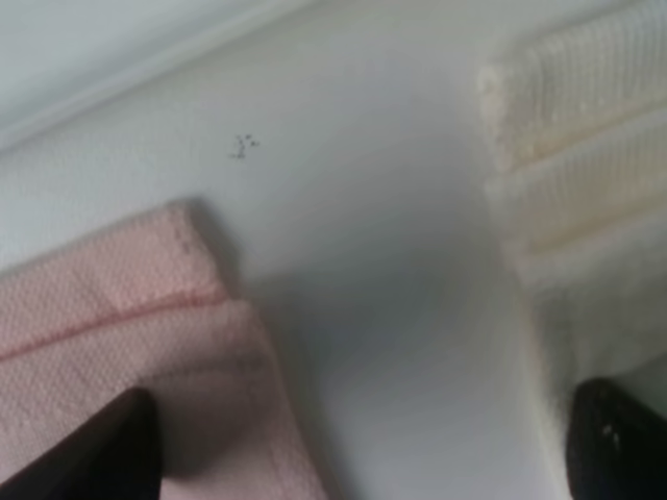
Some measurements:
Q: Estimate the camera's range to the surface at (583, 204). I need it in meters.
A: Roughly 0.107 m from the viewpoint.
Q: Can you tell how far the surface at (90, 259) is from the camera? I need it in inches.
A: Somewhere near 4.2 in.
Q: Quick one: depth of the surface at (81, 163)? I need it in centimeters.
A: I'd say 10.2 cm.
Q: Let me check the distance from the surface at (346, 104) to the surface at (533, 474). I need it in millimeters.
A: ~76 mm
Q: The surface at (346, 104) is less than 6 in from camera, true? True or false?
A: true
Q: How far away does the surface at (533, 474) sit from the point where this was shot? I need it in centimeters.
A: Somewhere near 11.9 cm.
